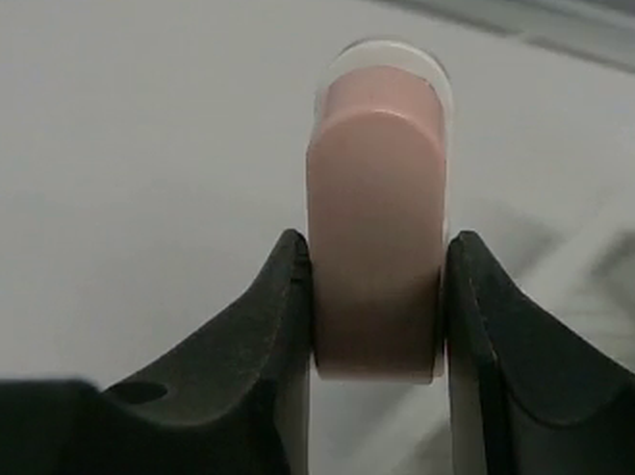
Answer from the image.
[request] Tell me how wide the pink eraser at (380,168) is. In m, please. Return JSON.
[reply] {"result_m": 0.022}
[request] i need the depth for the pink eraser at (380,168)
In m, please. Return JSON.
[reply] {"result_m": 0.115}
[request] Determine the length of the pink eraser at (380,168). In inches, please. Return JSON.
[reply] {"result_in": 2.3}
